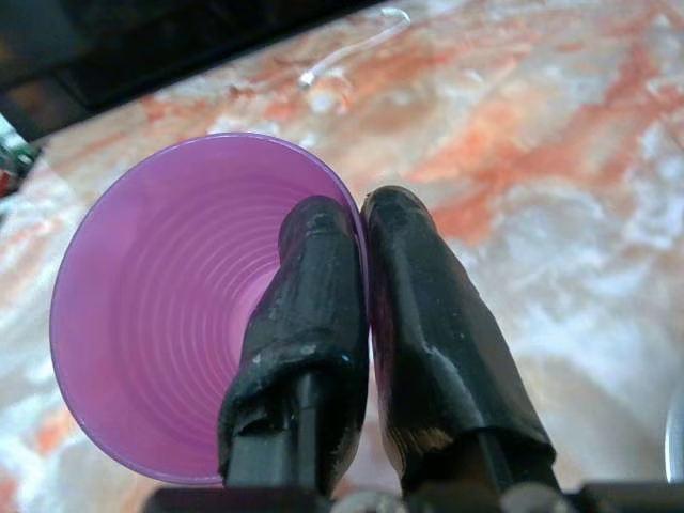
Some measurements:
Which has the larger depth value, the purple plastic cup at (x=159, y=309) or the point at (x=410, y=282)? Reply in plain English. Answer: The purple plastic cup at (x=159, y=309) is further away.
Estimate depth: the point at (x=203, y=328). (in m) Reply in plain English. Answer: About 0.139 m.
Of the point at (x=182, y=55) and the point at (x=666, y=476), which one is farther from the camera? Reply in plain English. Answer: It's the point at (x=182, y=55).
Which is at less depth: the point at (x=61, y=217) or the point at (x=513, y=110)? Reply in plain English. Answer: The point at (x=513, y=110) is the nearer one.
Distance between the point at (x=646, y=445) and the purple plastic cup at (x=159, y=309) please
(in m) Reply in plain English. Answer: About 0.175 m, straight-line.
